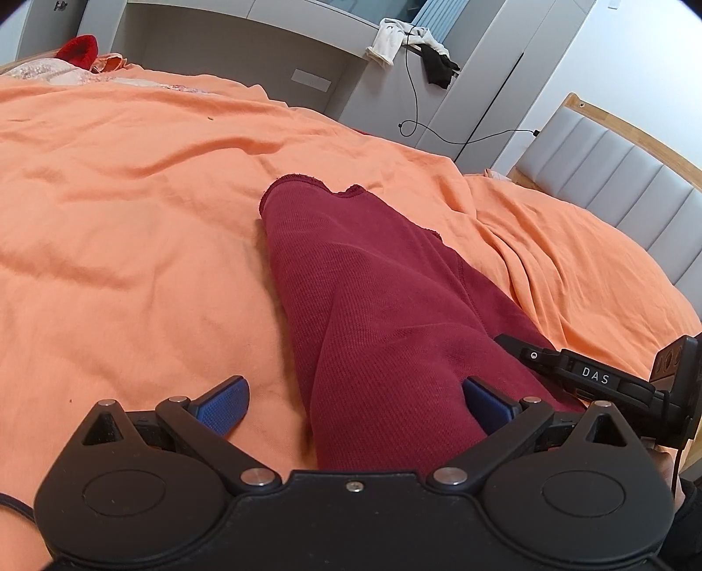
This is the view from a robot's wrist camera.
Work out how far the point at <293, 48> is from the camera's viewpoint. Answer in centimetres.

157 centimetres

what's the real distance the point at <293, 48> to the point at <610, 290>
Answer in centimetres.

213 centimetres

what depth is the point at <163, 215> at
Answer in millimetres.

197 millimetres

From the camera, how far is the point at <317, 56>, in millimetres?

1648 millimetres

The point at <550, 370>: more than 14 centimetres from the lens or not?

Yes

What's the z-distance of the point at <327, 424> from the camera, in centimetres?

12 centimetres

